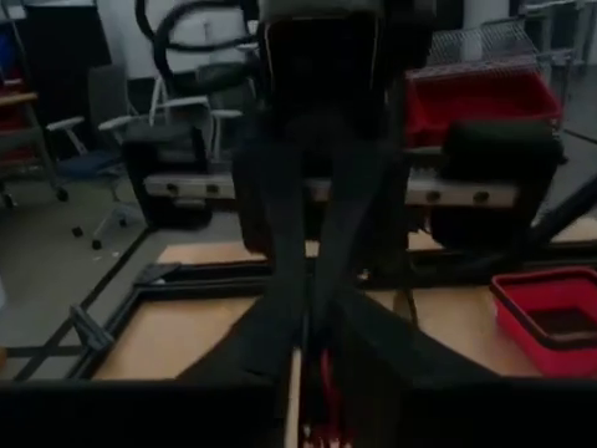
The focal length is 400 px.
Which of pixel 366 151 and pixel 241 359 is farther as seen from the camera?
pixel 366 151

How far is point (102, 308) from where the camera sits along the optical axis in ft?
6.46

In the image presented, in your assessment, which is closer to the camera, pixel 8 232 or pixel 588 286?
pixel 588 286

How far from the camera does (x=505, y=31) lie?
1.90m

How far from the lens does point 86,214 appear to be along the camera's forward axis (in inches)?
125.87

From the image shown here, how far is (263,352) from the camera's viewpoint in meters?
0.07

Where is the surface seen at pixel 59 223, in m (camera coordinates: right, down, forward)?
(-1.911, -0.005, 3.087)

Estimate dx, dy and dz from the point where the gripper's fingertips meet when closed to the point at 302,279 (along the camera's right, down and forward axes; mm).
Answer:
(-3, -1, 28)

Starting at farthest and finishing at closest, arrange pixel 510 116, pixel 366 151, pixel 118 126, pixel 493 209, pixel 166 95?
pixel 166 95, pixel 118 126, pixel 510 116, pixel 493 209, pixel 366 151

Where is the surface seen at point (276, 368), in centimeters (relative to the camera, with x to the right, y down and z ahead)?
(-0.3, 2.2, 6.1)

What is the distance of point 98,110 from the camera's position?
2619mm

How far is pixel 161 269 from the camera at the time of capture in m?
0.62

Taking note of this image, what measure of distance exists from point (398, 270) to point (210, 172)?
41.4cm

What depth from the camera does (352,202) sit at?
0.16 metres

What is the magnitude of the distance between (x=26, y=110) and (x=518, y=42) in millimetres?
3532

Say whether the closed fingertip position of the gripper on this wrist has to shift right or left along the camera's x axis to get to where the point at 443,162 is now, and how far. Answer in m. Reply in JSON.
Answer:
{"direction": "right", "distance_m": 0.060}

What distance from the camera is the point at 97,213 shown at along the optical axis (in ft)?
10.50

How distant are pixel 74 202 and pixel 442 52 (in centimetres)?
321.5

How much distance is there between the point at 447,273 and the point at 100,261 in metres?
2.38

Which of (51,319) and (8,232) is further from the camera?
(8,232)

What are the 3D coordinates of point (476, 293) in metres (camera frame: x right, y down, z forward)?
(0.231, 0.090, 0.533)

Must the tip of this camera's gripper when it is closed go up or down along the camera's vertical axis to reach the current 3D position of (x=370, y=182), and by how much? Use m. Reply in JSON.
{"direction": "up", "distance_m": 0.036}

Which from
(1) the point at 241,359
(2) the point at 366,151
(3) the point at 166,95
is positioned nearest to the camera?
(1) the point at 241,359

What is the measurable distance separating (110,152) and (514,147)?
296.9 cm

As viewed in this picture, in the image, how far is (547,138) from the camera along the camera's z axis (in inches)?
6.53

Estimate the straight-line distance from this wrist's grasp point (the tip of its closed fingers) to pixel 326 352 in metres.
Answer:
0.03
